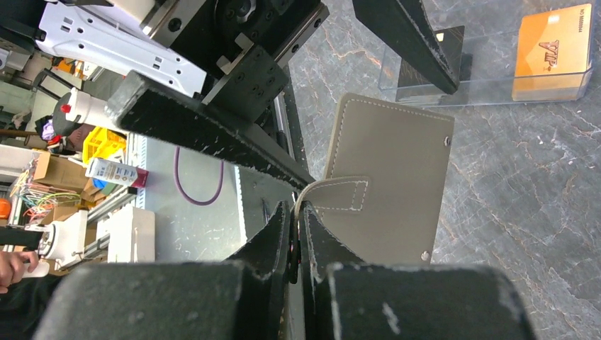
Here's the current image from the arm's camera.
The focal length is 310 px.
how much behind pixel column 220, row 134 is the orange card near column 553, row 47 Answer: 0.17 m.
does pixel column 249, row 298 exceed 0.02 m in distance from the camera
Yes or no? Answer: Yes.
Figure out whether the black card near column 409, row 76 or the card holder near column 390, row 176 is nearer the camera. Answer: The card holder.
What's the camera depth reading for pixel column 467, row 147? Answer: 0.36 m.
